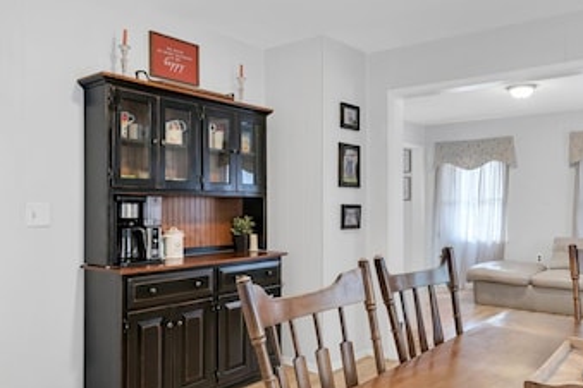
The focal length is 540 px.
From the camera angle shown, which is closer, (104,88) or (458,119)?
(104,88)

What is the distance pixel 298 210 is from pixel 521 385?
2.74m

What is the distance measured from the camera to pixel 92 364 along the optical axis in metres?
3.00

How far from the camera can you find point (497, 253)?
753 cm

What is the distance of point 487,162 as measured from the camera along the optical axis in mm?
7668

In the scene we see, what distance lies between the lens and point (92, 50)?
10.4 feet

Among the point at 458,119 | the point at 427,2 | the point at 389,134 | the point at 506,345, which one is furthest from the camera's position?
the point at 458,119

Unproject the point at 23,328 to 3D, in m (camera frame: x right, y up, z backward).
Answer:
(-1.39, -0.70, -2.80)

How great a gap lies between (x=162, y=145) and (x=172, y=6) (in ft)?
2.89

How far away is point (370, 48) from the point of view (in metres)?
4.22

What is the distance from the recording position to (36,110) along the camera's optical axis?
113 inches

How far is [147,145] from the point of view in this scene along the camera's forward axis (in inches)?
124

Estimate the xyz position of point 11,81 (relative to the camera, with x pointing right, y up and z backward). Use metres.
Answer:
(-1.42, 0.57, -2.78)

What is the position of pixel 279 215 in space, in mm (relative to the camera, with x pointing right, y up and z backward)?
(-89, -166, -4078)

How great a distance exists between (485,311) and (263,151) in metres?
3.67

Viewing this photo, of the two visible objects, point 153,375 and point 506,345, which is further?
point 153,375

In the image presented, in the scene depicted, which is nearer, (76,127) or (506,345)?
(506,345)

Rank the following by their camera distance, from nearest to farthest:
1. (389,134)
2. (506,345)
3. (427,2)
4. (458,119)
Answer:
(506,345) → (427,2) → (389,134) → (458,119)

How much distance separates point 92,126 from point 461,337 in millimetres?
2290

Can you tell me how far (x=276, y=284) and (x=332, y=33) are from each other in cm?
181

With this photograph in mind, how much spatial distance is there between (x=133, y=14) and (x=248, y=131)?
1.04m

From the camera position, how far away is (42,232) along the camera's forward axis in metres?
2.89

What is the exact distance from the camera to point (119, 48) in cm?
327
